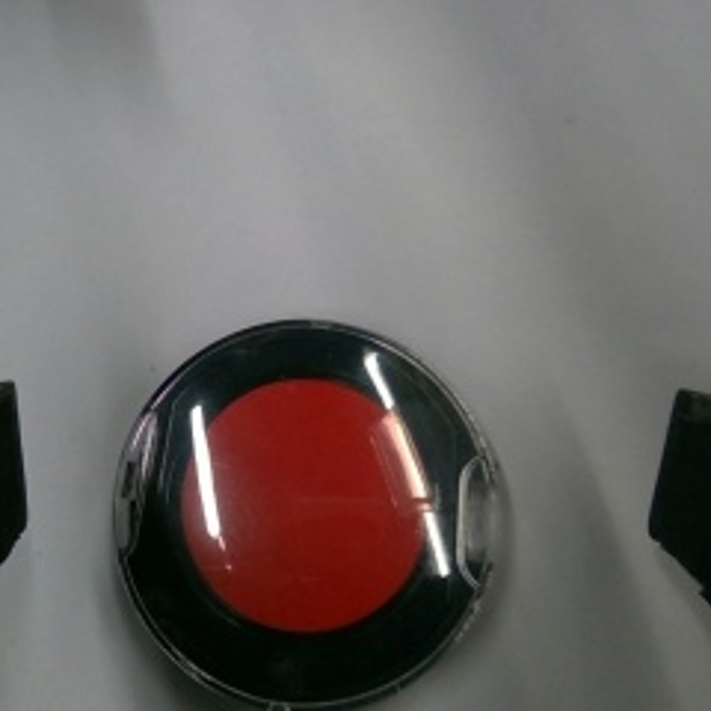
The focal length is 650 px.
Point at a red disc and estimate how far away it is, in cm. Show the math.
Location: (306, 502)
Endpoints: (303, 380), (303, 629)
Apparent size = 629 − 380 = 249 px
Physical size ≈ 3.9 cm
Distance from the camera = focal length × physical size / apparent size = 650 × 3.9 / 249 = 10.2 cm
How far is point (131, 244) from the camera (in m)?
0.13
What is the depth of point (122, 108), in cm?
14.0
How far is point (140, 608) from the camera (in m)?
0.10
